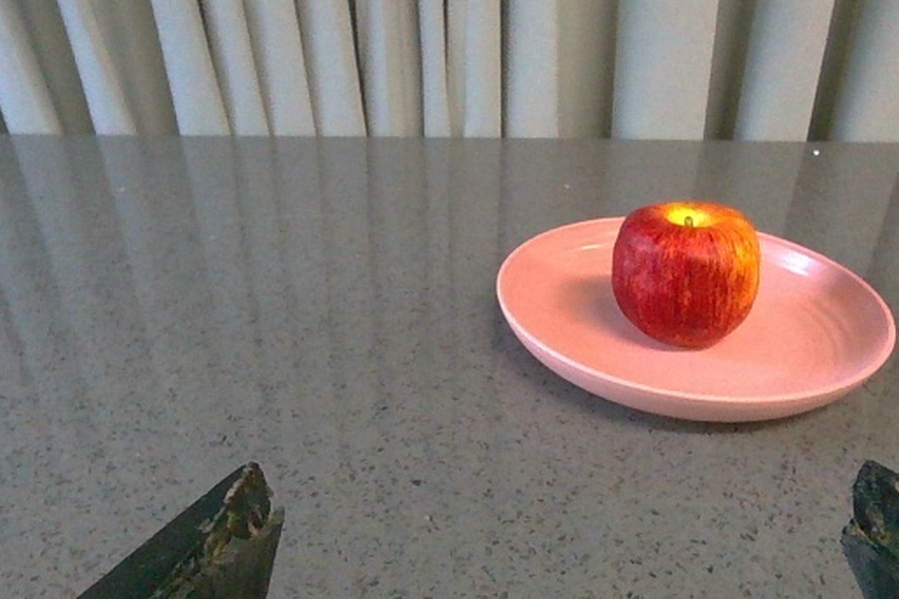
Query: Not the length, the width: how wide is the apple?
Options: 0.033 m | 0.068 m | 0.139 m
Result: 0.068 m
Query: what depth is the apple at
Options: 0.210 m | 0.313 m
Result: 0.313 m
